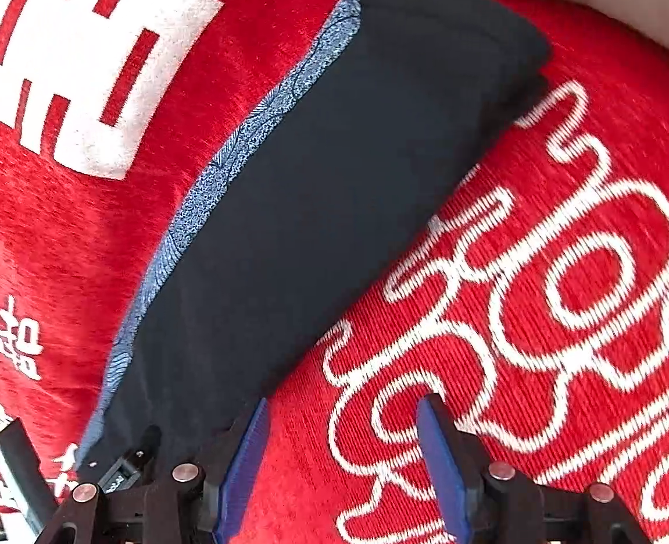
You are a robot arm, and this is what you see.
Input: Point (610, 194) — depth? (Unit: inches) Number only.
Output: 3.8
Input: The red blanket at (612, 352) — depth? (Unit: inches) Number only.
Output: 3.5
Input: Point (428, 162) — depth? (Unit: inches) Number only.
Output: 5.4
Input: Point (586, 129) — depth? (Unit: inches) Number only.
Output: 4.1
